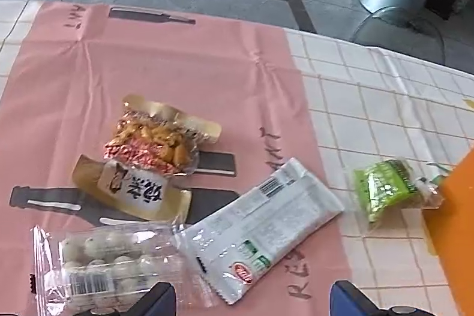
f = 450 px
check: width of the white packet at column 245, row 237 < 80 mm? Yes.
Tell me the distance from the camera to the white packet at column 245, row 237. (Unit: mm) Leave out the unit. 326
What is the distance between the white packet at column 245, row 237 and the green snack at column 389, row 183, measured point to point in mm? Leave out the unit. 130
